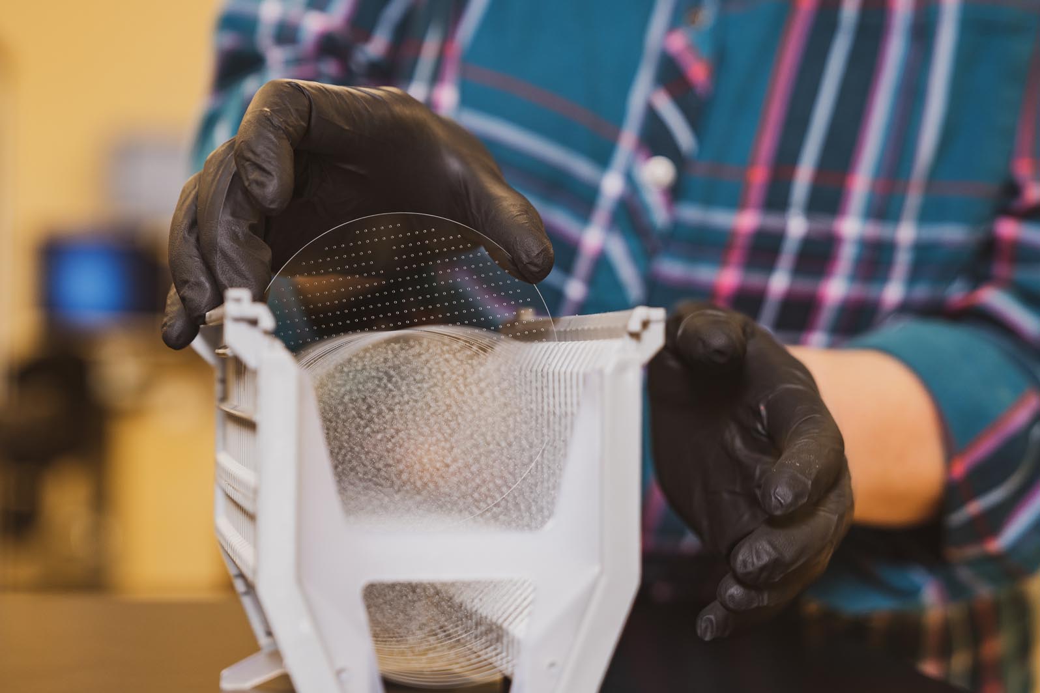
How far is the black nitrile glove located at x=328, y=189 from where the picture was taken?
19.2 inches.
